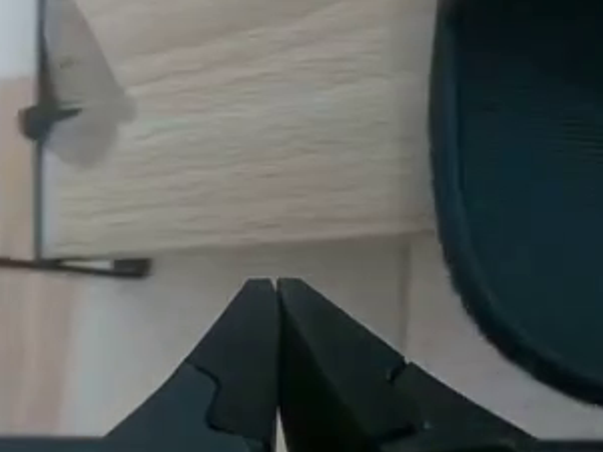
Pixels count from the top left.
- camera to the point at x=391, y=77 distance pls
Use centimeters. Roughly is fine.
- 13 centimeters
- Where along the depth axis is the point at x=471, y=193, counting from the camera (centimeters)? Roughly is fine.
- 10 centimeters
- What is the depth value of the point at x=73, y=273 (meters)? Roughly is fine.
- 0.19 meters
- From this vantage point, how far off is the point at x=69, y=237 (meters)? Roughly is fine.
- 0.14 meters
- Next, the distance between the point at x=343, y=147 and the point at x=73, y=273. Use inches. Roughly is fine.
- 4 inches
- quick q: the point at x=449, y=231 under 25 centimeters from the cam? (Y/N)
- Y
